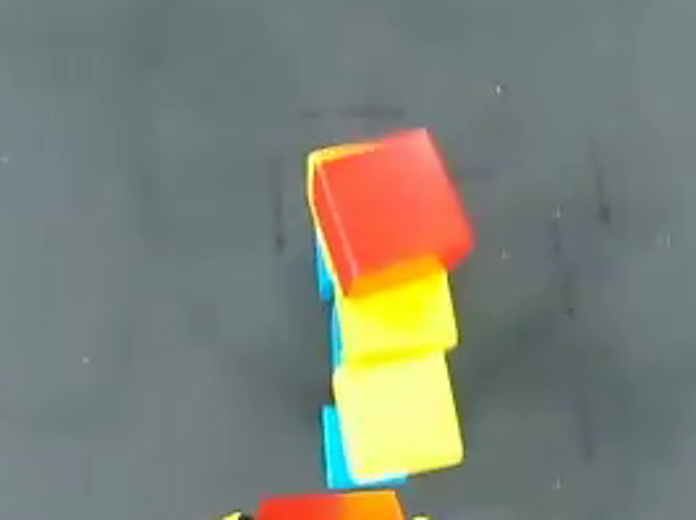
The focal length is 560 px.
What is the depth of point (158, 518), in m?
0.22
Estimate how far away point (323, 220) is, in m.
0.13
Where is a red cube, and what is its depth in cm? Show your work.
Location: (393, 223)
Edges: (323, 235), (457, 190)
Size in the image = √((457 - 323)² + (235 - 190)²) = 141 px
Real size ≈ 3.3 cm
Distance = focal length · real size / size in the image = 560 · 3.3 / 141 = 13.1 cm
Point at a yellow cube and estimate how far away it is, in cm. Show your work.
Location: (399, 419)
Edges: (342, 425), (453, 406)
Size in the image = √((453 - 342)² + (425 - 406)²) = 113 px
Real size ≈ 3.1 cm
Distance = focal length · real size / size in the image = 560 · 3.1 / 113 = 15.4 cm
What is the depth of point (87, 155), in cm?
24.8
